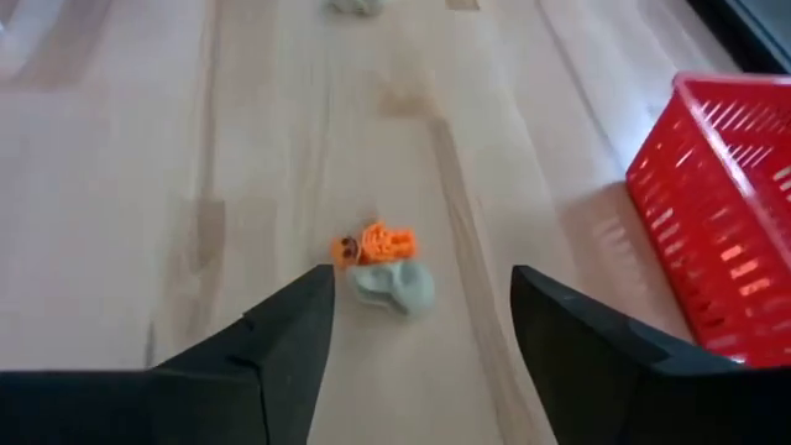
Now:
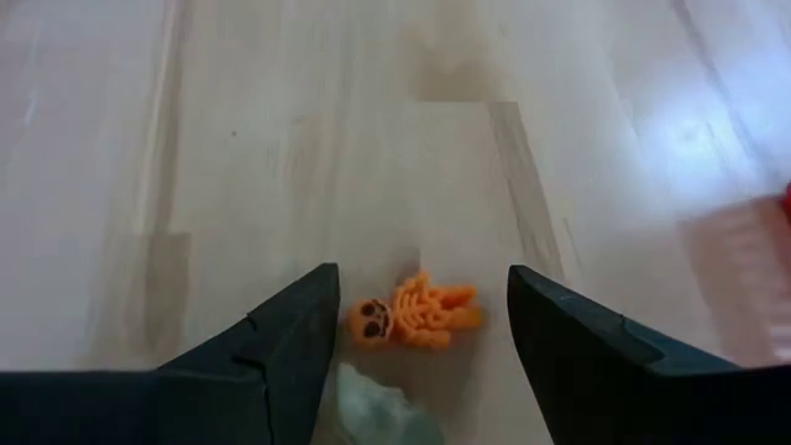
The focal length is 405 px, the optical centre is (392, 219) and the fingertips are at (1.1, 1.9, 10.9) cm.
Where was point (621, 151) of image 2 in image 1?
[518, 151]
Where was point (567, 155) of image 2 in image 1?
[481, 154]
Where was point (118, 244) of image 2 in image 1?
[176, 206]
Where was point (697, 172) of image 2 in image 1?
[570, 167]
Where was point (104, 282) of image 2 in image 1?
[171, 229]
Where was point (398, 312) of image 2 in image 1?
[364, 244]
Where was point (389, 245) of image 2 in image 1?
[359, 207]
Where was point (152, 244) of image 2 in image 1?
[200, 206]
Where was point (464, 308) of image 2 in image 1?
[404, 243]
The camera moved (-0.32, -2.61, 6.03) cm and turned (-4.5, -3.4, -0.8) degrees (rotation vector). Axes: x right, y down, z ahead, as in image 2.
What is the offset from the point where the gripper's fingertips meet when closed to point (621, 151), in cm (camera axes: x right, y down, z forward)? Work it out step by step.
Match in image 1: (518, 151)
Lens distortion: small
Without the rotation = (518, 151) rotated by (4.5, 3.4, 0.8) degrees = (548, 118)
Parallax in x = 548 - 621 = -73 px
Pixels from centre = 548 - 392 = 156 px
Depth = (focal length · move right - pixels from centre · move ahead) / parallax = (405 · (-0.32) - 156 · 6.03) / (-73) = (-129.6 - 940.68) / (-73) = -1070.28 / (-73) = 14.7 cm
Right of the camera = (x - centre x) · depth / focal length = (621 - 392) · 14.7 / 405 = 8.3 cm
Down from the camera = (y - centre y) · depth / focal length = (151 - 219) · 14.7 / 405 = -2.5 cm
Offset = (right, down, depth) - fingertips = (8.3, -2.5, 14.7) - (1.1, 1.9, 10.9) = (7.2, -4.4, 3.8) cm
Between the fingers? no
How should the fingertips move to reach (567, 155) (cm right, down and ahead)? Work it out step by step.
Match in image 1: (481, 154)
Lens distortion: small
Without the rotation = (481, 154) rotated by (4.5, 3.4, 0.8) degrees = (509, 121)
Parallax in x = 509 - 567 = -58 px
Pixels from centre = 509 - 392 = 117 px
Depth = (focal length · move right - pixels from centre · move ahead) / parallax = (405 · (-0.32) - 117 · 6.03) / (-58) = (-129.6 - 705.51) / (-58) = -835.11 / (-58) = 14.4 cm
Right of the camera = (x - centre x) · depth / focal length = (567 - 392) · 14.4 / 405 = 6.2 cm
Down from the camera = (y - centre y) · depth / focal length = (155 - 219) · 14.4 / 405 = -2.3 cm
Offset = (right, down, depth) - fingertips = (6.2, -2.3, 14.4) - (1.1, 1.9, 10.9) = (5.1, -4.2, 3.5) cm
Between the fingers? no
